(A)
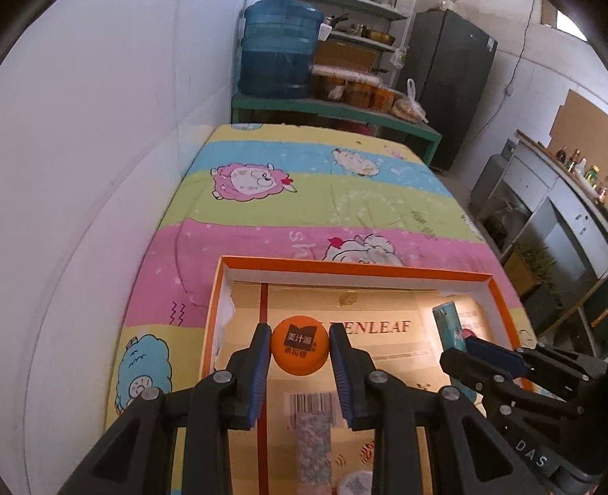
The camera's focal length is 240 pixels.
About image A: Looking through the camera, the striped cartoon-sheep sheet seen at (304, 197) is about 321 mm away.
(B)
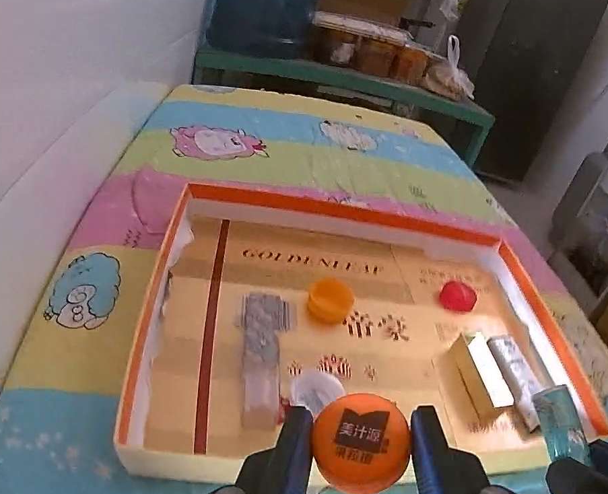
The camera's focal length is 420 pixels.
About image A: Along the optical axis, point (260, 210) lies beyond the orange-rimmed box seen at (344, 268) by 84 mm.
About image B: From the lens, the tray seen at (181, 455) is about 150 mm away.
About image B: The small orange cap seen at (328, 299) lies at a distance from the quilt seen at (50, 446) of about 198 mm.
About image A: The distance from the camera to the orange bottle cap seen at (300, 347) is 109 mm.
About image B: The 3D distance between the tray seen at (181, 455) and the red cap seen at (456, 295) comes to 241 mm.
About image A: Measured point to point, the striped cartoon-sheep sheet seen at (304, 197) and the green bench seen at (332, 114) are 596 mm apart.
